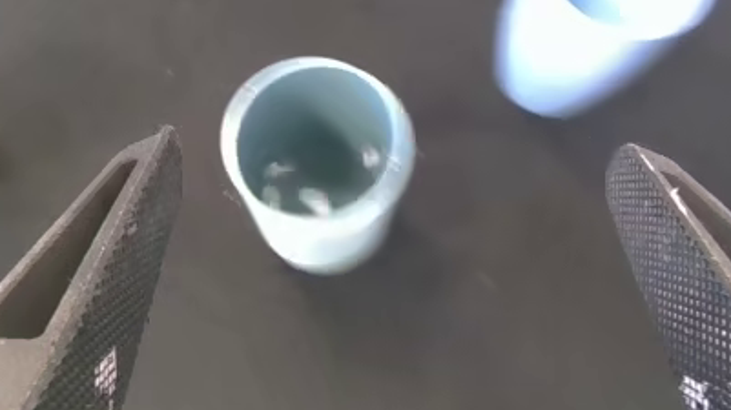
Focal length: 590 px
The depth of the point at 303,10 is 37.2 cm.
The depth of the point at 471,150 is 34.8 cm.
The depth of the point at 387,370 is 30.6 cm.
